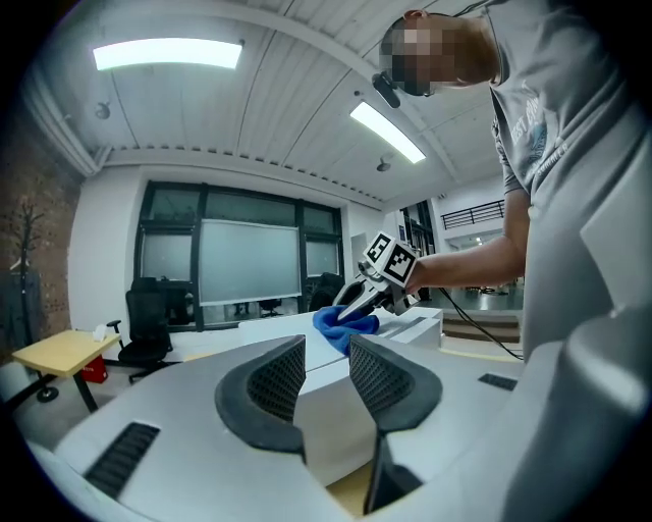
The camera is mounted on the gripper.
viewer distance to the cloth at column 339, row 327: 0.25 m
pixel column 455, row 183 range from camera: 2.32 m
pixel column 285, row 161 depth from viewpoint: 2.21 m
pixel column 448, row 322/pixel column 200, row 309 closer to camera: pixel column 200, row 309
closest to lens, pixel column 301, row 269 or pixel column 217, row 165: pixel column 217, row 165
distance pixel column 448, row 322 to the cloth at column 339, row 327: 3.15 m
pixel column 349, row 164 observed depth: 2.37 m
